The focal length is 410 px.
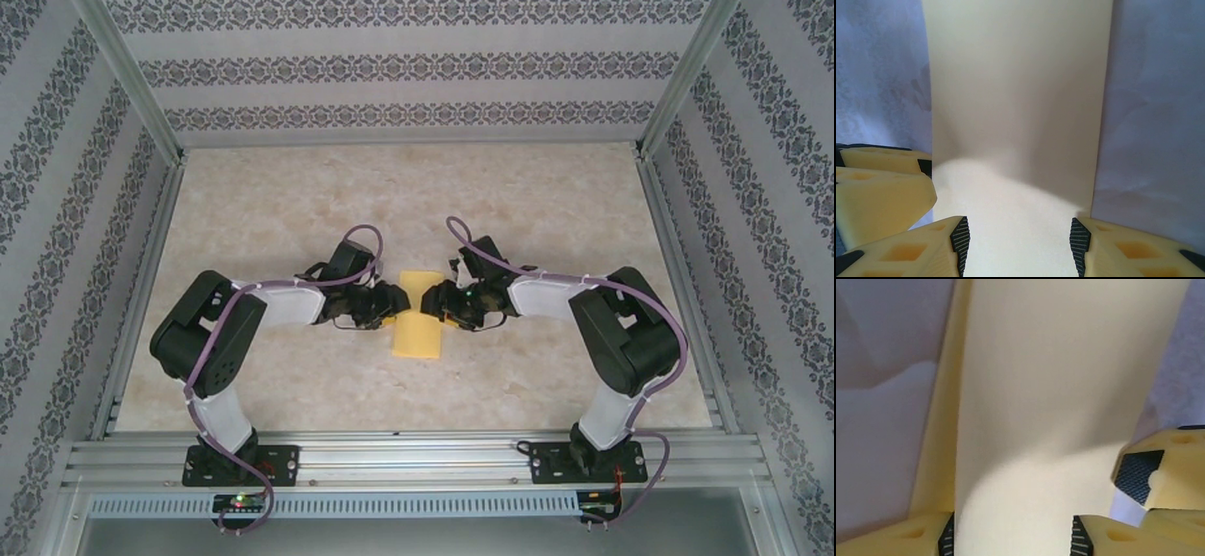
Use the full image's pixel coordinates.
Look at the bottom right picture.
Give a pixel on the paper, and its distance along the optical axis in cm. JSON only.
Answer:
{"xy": [1083, 318], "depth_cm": 11.0}

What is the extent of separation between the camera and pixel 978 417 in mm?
96

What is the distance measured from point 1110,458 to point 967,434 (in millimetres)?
75

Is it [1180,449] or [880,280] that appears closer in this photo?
[880,280]

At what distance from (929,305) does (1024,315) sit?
0.086ft

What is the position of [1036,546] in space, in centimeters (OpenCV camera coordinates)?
(0.5, 4.2, 13.8)

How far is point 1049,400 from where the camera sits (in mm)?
113

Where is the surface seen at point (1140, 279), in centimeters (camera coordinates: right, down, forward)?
(3.7, -4.3, 12.4)

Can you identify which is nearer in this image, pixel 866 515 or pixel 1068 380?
pixel 866 515

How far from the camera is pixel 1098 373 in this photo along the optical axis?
0.126 metres

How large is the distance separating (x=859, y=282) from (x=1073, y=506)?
0.108 meters

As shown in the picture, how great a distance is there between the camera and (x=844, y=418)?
72 millimetres

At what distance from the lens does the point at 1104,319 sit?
11.8 centimetres

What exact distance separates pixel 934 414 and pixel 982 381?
0.014m

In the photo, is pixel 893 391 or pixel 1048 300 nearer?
pixel 893 391

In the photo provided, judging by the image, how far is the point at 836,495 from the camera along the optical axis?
0.253 ft

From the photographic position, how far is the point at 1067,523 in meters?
0.148

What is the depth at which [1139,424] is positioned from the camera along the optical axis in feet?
0.525
